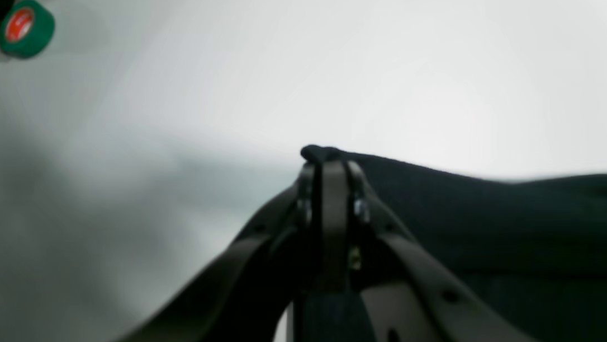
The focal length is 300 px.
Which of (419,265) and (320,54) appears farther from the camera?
(320,54)

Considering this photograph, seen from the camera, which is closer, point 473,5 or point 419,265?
point 419,265

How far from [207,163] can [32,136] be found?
0.173 meters

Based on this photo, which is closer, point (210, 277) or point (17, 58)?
point (210, 277)

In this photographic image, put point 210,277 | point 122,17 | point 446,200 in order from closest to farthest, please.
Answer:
point 210,277 → point 446,200 → point 122,17

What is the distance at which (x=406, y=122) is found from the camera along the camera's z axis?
0.753ft

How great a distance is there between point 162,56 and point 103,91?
0.061m

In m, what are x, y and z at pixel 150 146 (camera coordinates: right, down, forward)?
(-0.126, -0.020, 0.263)

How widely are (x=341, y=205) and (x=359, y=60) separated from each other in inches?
7.07

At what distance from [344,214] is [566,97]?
226 millimetres

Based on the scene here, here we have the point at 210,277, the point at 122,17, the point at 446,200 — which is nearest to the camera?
the point at 210,277

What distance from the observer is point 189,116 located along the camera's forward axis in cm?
26.2

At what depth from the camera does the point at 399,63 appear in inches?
9.39

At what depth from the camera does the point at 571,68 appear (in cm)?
21.4

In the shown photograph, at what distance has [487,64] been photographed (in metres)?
0.226

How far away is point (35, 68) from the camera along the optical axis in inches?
12.03

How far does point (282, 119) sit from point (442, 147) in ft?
0.411

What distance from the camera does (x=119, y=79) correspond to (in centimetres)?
28.3

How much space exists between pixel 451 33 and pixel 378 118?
0.089m

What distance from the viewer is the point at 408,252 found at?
2.89 inches

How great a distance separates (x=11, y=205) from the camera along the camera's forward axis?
28.2 cm

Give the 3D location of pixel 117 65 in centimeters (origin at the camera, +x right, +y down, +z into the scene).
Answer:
(-16.5, -9.3, 28.7)

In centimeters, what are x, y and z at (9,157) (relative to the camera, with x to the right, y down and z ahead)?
(-26.5, -1.2, 29.2)
